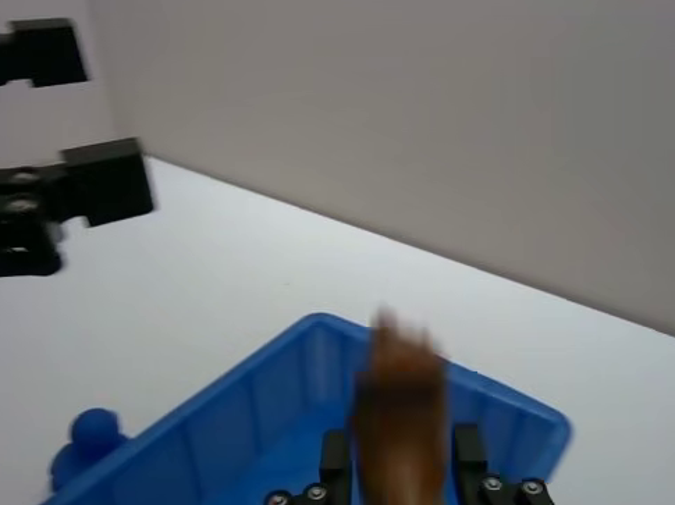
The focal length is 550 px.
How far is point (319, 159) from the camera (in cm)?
63.3
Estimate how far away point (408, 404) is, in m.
0.164
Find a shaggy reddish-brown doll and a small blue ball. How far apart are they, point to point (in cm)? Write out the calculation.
Shaggy reddish-brown doll: pixel (400, 416), depth ≈ 16.3 cm
Small blue ball: pixel (91, 430), depth ≈ 31.7 cm
Offset across the image ≈ 18.1 cm
Depth offset = 31.7 − 16.3 = 15.4 cm
Distance = √(offset across the image² + depth offset²) = √(18.1² + 15.4²) = 23.8 cm
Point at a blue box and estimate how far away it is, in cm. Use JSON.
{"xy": [206, 425], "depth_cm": 29.9}
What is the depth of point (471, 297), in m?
0.519
